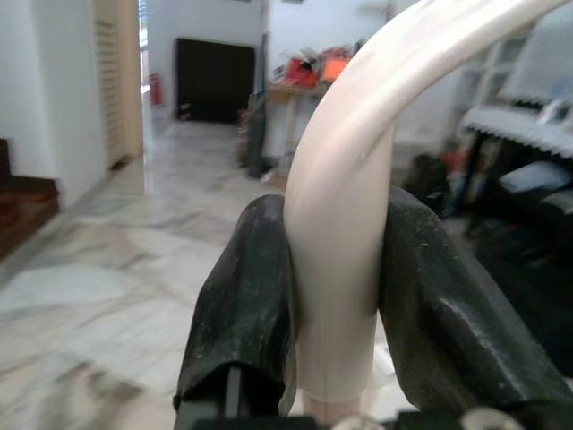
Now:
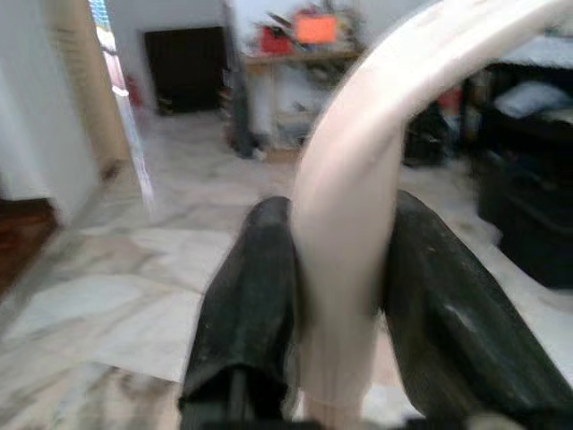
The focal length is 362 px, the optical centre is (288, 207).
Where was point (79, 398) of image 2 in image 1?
[43, 388]
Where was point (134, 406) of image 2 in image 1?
[98, 407]
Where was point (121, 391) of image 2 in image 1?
[86, 389]
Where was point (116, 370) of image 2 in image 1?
[86, 367]
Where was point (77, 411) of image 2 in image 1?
[38, 401]
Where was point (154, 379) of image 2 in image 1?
[122, 382]
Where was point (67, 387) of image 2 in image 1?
[33, 374]
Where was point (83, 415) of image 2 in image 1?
[44, 406]
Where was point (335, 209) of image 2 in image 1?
moved
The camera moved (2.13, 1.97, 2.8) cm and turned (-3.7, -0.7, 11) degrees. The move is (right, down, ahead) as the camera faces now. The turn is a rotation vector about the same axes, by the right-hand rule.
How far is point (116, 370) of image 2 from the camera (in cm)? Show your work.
Same point in image 1: (86, 367)
Lens distortion: small
Corrected for the turn = (86, 367) rotated by (3.7, 0.7, -11) degrees = (128, 373)
Shift in x = 128 - 116 = 12 px
Pixels from centre = 128 - 288 = -160 px
Depth = (focal length * move right - pixels from centre * move ahead) / shift = (362 * 2.13 - (-160) * 2.8) / 12 = (771.06 - (-448)) / 12 = 1219.06 / 12 = 101.6 cm
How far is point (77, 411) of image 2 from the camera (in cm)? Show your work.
Same point in image 1: (38, 401)
Lens distortion: small
Corrected for the turn = (38, 401) rotated by (3.7, 0.7, -11) degrees = (91, 412)
Shift in x = 91 - 77 = 14 px
Pixels from centre = 91 - 288 = -197 px
Depth = (focal length * move right - pixels from centre * move ahead) / shift = (362 * 2.13 - (-197) * 2.8) / 14 = (771.06 - (-551.6)) / 14 = 1322.66 / 14 = 94.5 cm
